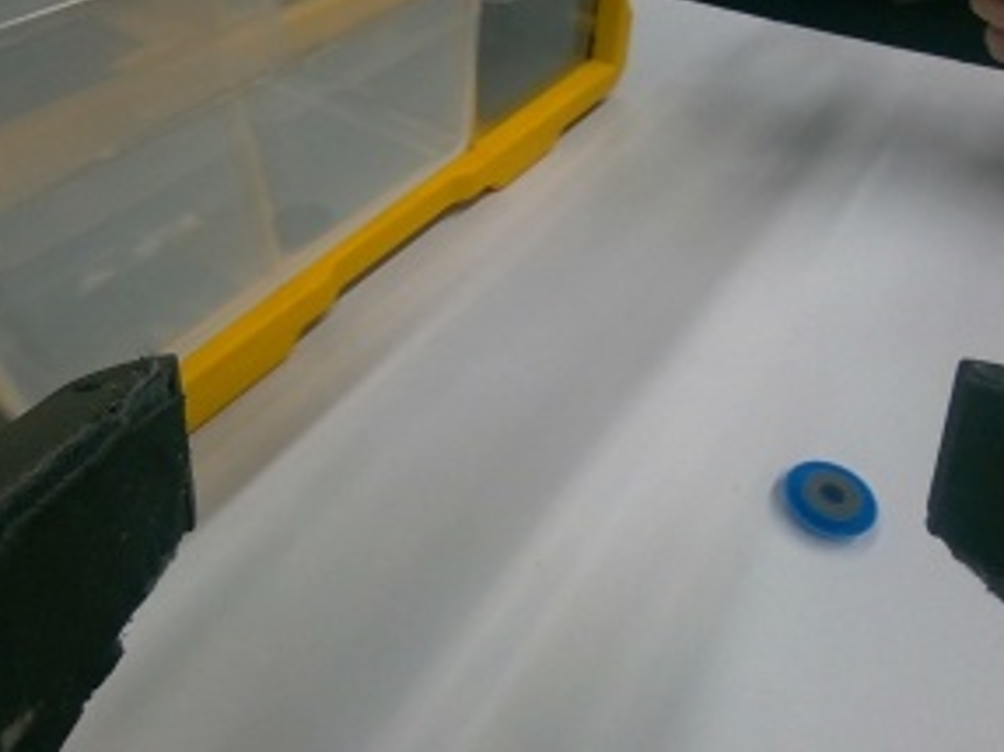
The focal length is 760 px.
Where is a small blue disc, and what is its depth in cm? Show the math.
Position in the image: (830, 498)
Endpoints: (788, 500), (872, 500)
Span in pixels = 872 - 788 = 84 px
True span ≈ 2.7 cm
Depth = focal length · true span / span in pixels = 760 · 2.7 / 84 = 24.4 cm
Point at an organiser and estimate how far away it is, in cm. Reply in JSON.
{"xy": [218, 82], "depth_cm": 21.9}
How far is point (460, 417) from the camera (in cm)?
27.8
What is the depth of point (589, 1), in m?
0.404
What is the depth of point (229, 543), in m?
0.240
